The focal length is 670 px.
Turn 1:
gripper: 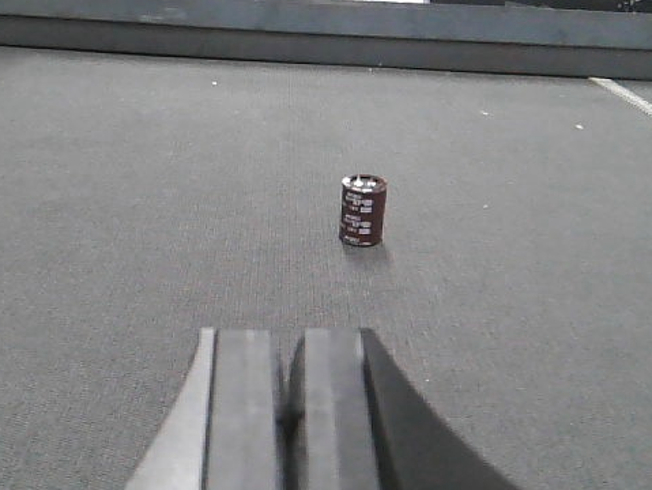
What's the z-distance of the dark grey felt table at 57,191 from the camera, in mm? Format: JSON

{"result_mm": 491}

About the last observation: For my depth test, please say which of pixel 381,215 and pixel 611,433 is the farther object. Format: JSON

{"result": "pixel 381,215"}

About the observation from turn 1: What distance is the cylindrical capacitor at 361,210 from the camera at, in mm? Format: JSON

{"result_mm": 446}

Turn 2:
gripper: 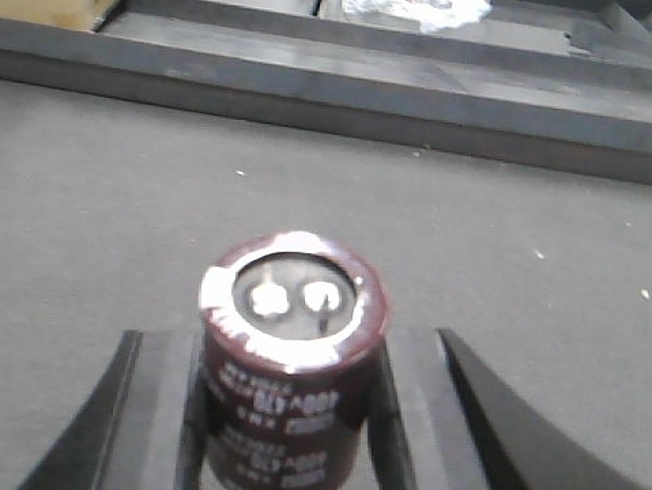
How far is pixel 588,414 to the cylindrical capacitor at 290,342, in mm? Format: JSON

{"result_mm": 470}

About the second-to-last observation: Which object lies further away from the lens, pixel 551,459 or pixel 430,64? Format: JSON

{"result": "pixel 430,64"}

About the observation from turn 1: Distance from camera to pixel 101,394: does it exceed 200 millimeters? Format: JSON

{"result": true}

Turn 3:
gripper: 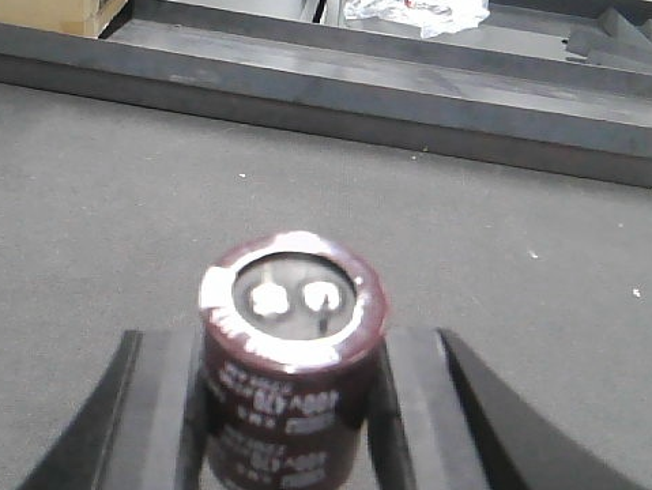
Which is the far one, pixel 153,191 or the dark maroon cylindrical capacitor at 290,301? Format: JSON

{"result": "pixel 153,191"}

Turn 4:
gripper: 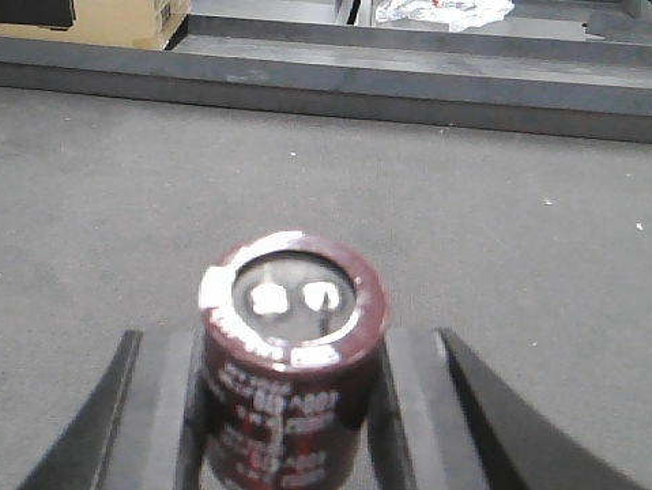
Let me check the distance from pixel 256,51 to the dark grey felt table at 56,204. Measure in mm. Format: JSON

{"result_mm": 538}

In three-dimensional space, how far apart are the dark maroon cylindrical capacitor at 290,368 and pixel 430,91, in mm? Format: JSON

{"result_mm": 855}

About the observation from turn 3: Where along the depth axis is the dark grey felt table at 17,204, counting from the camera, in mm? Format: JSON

{"result_mm": 617}

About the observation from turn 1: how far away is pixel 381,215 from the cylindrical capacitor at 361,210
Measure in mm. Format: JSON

{"result_mm": 16}

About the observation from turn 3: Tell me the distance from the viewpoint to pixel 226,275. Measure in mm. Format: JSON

{"result_mm": 114}

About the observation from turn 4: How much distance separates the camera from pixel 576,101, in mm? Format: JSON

{"result_mm": 907}

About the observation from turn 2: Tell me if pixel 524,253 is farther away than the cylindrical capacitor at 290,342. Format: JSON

{"result": true}

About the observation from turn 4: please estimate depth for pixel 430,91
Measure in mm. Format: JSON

{"result_mm": 912}

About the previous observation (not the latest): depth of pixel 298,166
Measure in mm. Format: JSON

{"result_mm": 749}

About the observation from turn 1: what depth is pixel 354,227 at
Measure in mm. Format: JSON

{"result_mm": 452}

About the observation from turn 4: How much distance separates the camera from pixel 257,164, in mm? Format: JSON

{"result_mm": 818}

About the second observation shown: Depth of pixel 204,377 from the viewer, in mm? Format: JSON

{"result_mm": 109}

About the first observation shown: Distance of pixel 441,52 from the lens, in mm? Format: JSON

{"result_mm": 896}

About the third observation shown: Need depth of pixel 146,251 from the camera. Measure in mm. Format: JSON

{"result_mm": 596}

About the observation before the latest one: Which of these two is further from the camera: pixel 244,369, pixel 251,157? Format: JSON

{"result": "pixel 251,157"}

